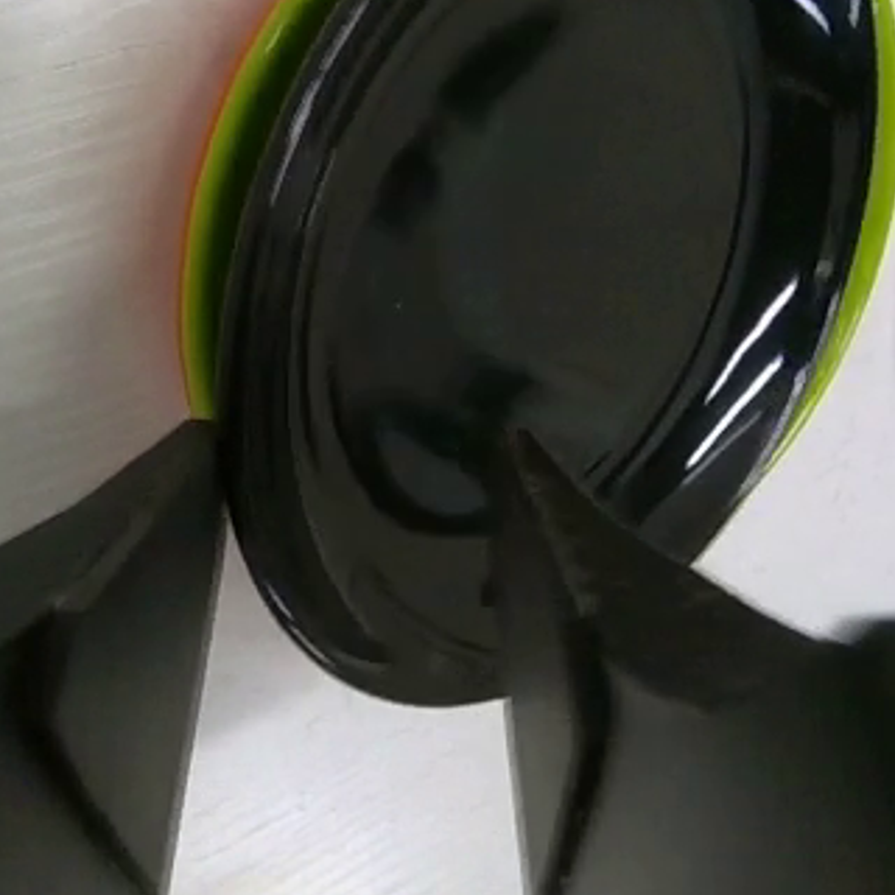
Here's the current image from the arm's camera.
### Lateral offset direction of the lime green plastic plate located at 882,65 relative to the TCP: left or right?
right

### Lateral offset direction of the glossy black round plastic plate located at 569,177 relative to the TCP: left or right?
right

### Report the distance the glossy black round plastic plate located at 569,177 lies ahead of the fingertips along the gripper's heading. Give it in inches. Roughly is fine.
2

